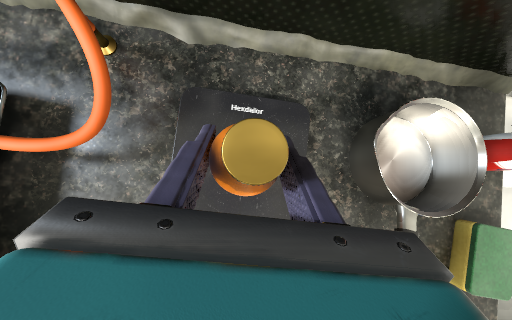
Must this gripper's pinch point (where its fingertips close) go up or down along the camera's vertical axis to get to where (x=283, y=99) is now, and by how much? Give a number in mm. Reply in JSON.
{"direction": "up", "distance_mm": 68}

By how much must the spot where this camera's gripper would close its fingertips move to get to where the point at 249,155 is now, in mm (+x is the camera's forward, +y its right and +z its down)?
(-97, 6, 15)

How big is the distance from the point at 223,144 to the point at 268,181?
2.9cm

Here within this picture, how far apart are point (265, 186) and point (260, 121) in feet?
0.197

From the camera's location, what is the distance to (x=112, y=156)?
277 millimetres

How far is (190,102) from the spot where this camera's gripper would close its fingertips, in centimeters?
11.3

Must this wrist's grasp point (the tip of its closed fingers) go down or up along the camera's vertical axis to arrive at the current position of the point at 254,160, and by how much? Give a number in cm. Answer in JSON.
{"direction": "down", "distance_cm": 1.7}

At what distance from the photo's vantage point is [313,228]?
0.079 metres

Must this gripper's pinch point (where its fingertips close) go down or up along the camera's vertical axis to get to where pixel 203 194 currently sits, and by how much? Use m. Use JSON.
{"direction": "down", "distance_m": 0.060}

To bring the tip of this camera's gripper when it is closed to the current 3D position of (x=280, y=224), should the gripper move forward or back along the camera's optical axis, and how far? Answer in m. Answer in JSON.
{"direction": "back", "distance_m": 0.129}

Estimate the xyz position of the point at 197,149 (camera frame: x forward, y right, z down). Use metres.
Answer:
(0.145, -0.039, -0.007)

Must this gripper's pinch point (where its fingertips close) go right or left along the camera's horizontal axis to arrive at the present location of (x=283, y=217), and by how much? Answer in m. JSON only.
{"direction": "right", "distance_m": 0.044}

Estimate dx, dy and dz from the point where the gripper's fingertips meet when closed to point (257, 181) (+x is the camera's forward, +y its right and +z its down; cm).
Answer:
(-9.7, 1.0, 2.8)

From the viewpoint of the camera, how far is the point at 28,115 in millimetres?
269

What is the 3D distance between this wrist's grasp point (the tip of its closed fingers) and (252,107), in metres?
0.091

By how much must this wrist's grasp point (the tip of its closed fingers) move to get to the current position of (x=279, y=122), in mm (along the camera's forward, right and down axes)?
(79, 40, -32)

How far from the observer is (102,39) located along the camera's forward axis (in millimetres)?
266

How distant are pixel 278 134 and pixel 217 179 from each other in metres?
0.068

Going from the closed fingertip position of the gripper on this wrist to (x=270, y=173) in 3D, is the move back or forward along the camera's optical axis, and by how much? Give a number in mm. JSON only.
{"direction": "back", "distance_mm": 96}

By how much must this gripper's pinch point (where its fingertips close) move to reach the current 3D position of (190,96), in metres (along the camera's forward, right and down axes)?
(0.068, -0.073, -0.062)
